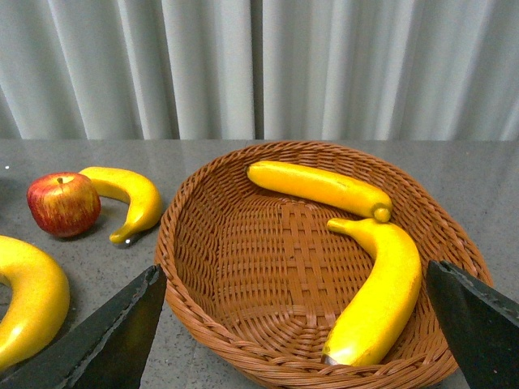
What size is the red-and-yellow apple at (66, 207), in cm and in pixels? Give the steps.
Real size ≈ 7.2 cm
Opposite edges: (53, 174), (77, 234)
Size in the image = √((77 - 53)² + (234 - 174)²) = 65 px
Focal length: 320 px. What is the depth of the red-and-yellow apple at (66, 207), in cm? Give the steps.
Distance from the camera = focal length × real size / size in the image = 320 × 7.2 / 65 = 35.4 cm
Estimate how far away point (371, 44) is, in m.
0.592
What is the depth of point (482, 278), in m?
0.224
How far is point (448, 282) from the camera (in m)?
0.089
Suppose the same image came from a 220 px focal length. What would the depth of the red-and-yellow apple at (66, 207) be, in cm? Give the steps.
Distance from the camera = focal length × real size / size in the image = 220 × 7.2 / 65 = 24.4 cm
